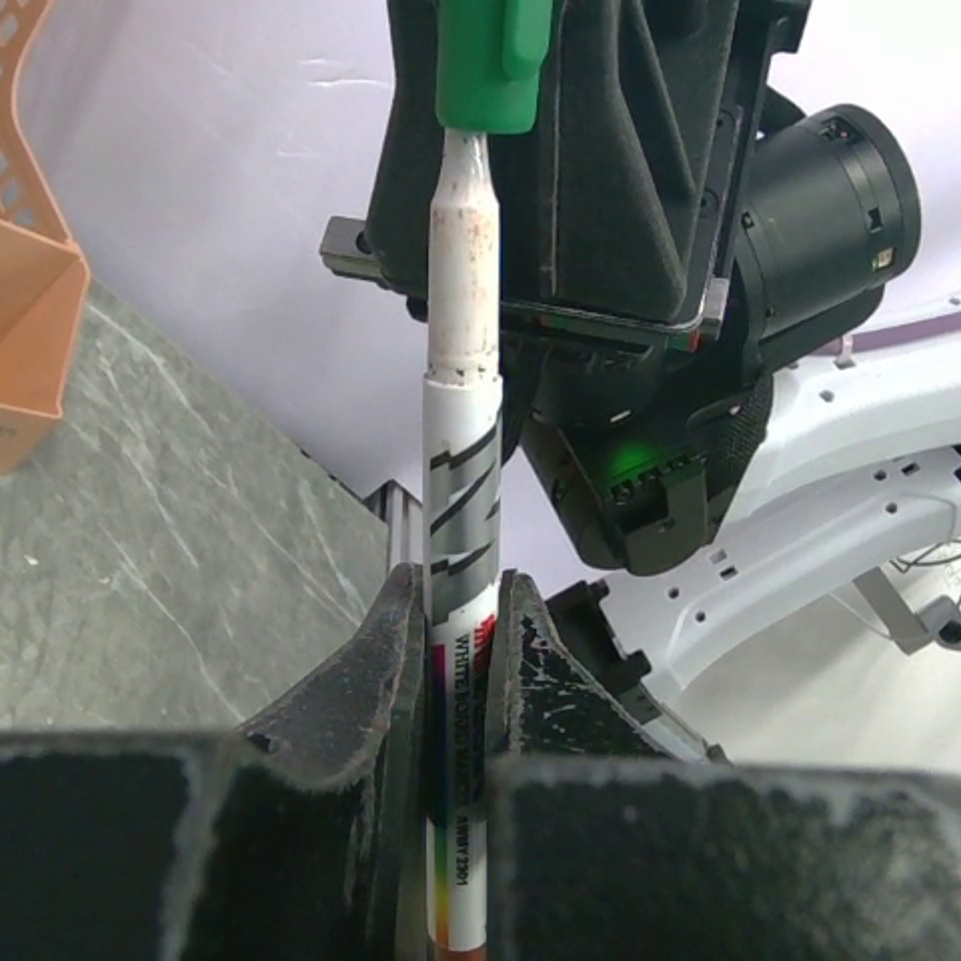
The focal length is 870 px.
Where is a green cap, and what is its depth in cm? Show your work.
Position in the image: (491, 51)
Edge pixels: (439, 64), (541, 67)
Apparent span = sqrt((541 - 439)**2 + (67 - 64)**2) = 102 px
Real span ~ 1.1 cm
Distance from the camera = focal length * real span / apparent span = 870 * 1.1 / 102 = 9.4 cm
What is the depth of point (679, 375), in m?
0.279
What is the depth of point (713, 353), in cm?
27.2
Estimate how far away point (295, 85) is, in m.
0.575
